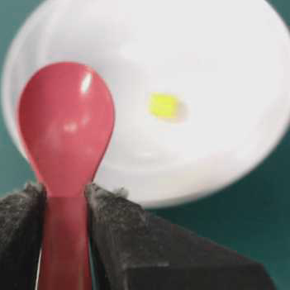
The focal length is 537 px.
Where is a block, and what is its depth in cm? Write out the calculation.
Position in the image: (163, 106)
Edge pixels: (164, 119), (168, 94)
Size in pixels = √((168 - 164)² + (119 - 94)²) = 25 px
Actual size ≈ 1.6 cm
Depth = focal length · actual size / size in pixels = 537 · 1.6 / 25 = 34.4 cm
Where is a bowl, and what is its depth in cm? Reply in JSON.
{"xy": [244, 47], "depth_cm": 31.7}
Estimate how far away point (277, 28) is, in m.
0.291
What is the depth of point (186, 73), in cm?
34.4
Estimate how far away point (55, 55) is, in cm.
32.6
